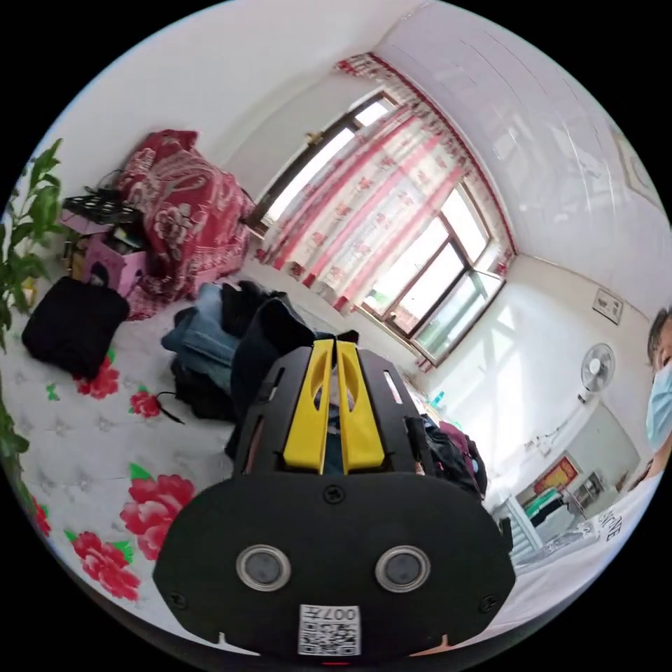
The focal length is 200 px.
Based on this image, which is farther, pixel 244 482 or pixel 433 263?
pixel 433 263

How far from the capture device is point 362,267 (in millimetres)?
1748

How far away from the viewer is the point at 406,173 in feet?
4.332

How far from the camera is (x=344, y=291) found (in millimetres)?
1841

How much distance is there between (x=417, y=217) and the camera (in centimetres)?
156.5

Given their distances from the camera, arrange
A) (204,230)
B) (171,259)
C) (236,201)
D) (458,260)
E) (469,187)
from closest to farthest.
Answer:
(171,259) → (204,230) → (236,201) → (469,187) → (458,260)

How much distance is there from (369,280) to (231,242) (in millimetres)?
1231

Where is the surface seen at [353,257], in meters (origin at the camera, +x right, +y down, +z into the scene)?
(0.135, -0.759, 1.679)

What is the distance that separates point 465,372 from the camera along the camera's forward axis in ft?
6.888

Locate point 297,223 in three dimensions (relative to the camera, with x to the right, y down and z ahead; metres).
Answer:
(-0.332, -0.950, 1.404)

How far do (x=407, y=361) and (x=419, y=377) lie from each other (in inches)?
11.96

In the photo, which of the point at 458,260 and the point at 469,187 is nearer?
the point at 469,187

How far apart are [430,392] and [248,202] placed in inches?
107.70

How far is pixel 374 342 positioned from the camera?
7.579ft

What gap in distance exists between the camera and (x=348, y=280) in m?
1.776

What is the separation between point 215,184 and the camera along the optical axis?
0.507 m

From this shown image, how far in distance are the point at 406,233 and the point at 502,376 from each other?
1.863 meters

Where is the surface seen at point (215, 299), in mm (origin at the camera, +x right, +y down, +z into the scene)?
(-338, -115, 471)

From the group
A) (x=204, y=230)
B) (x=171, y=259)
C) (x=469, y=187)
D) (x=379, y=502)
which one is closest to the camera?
(x=379, y=502)

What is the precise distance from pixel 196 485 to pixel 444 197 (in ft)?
8.229

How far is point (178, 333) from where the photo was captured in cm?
37.5

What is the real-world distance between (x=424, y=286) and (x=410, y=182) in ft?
4.126

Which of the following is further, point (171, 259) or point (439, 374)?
point (439, 374)
